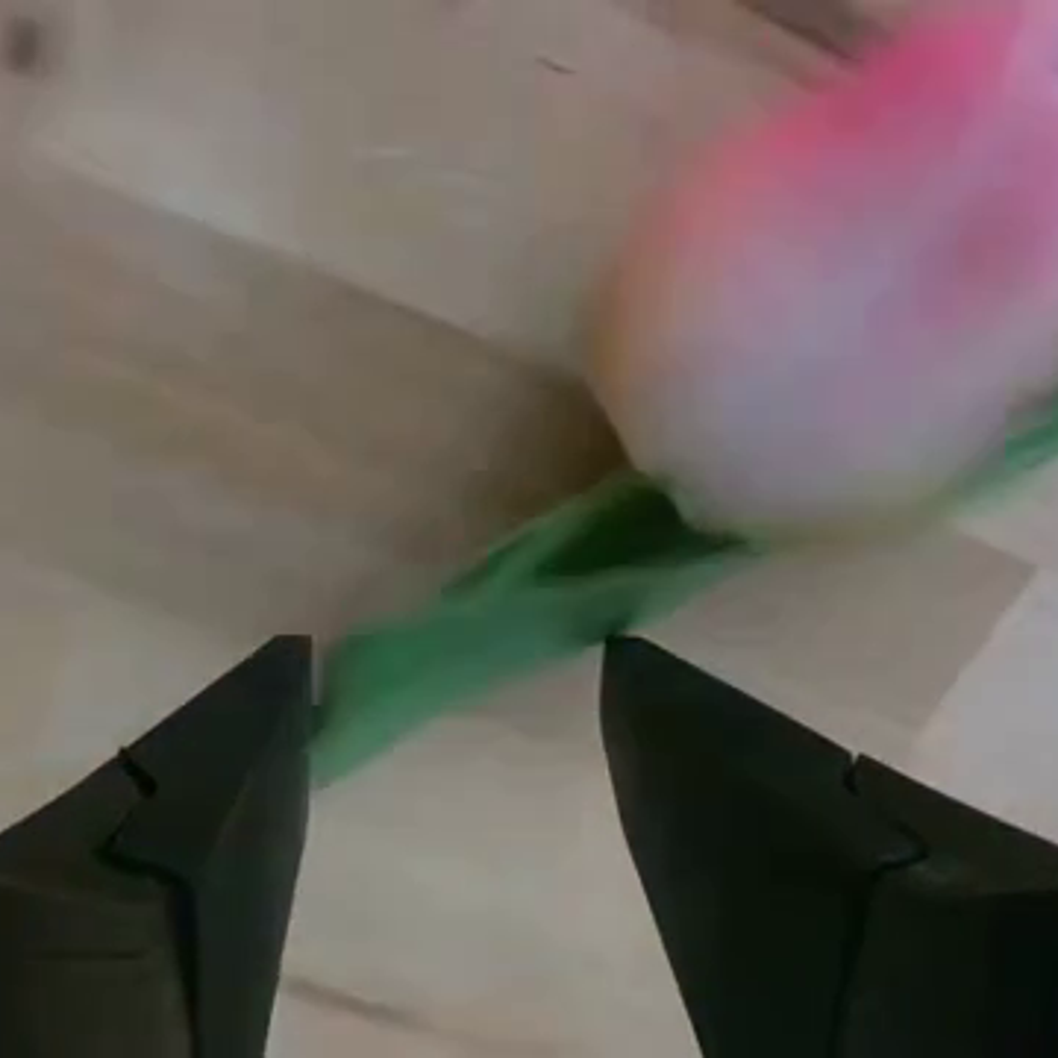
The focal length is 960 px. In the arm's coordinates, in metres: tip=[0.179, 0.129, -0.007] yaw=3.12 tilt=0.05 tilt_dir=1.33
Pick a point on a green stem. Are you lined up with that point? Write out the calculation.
Green stem: pixel (465, 636)
Spot straight below the gripper: (476, 648)
Offset right in the image ≈ -0.001 m
Offset up in the image ≈ 0.001 m
Image right, in the arm's axes = (cos(yaw), sin(yaw)) = (cos(3.12), sin(3.12)) = (-1.000, 0.022)
Image up, in the arm's axes = (-sin(yaw), cos(yaw)) = (-0.022, -1.000)
Move = offset right * image right + offset up * image up = -0.001 * (-1.000, 0.022) + 0.001 * (-0.022, -1.000) = (0.001, -0.001) m
New position = tip + move = (0.179, 0.129) + (0.001, -0.001) = (0.180, 0.128) m
Distance to move = sqrt(0.001^2 + (-0.001)^2) = 0.001 m
Lined up (within 0.02 m)? 0.001 < 0.02, so yes
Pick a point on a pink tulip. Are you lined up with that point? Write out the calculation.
Pink tulip: pixel (912, 280)
Spot straight below the gripper: (476, 648)
Offset right in the image ≈ 0.035 m
Offset up in the image ≈ 0.047 m
Image right, in the arm's axes = (cos(yaw), sin(yaw)) = (cos(3.12), sin(3.12)) = (-1.000, 0.022)
Image up, in the arm's axes = (-sin(yaw), cos(yaw)) = (-0.022, -1.000)
Move = offset right * image right + offset up * image up = 0.035 * (-1.000, 0.022) + 0.047 * (-0.022, -1.000) = (-0.036, -0.046) m
New position = tip + move = (0.179, 0.129) + (-0.036, -0.046) = (0.143, 0.083) m
Distance to move = sqrt((-0.036)^2 + (-0.046)^2) = 0.058 m
Lined up (within 0.02 m)? 0.058 >= 0.02, so no
